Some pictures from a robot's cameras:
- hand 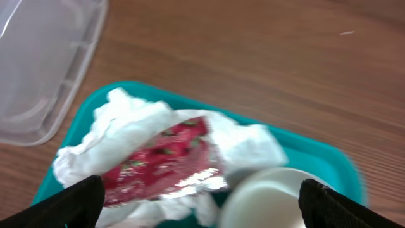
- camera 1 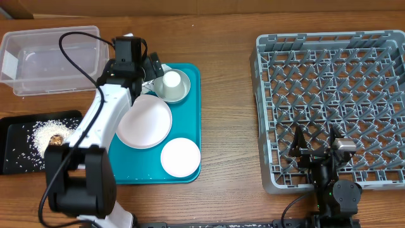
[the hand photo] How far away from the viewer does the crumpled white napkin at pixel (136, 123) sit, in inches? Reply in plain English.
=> Close to 8.1 in.
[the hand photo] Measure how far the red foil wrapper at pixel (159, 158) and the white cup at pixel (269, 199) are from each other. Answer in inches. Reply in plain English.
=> approx 3.8 in
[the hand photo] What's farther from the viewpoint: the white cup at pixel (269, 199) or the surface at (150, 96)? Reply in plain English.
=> It would be the surface at (150, 96).
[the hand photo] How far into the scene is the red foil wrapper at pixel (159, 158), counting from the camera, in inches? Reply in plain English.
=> 6.9 in or so.
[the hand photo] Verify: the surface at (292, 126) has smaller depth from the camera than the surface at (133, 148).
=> No
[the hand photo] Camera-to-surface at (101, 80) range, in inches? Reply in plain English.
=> I'd say 9.0 in.
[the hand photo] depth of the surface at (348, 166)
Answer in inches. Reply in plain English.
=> It's about 8.6 in away.
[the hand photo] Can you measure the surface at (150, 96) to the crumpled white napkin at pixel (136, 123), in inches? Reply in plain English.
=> Roughly 1.3 in.
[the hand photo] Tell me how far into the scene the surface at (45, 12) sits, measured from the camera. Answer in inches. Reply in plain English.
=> I'd estimate 9.2 in.
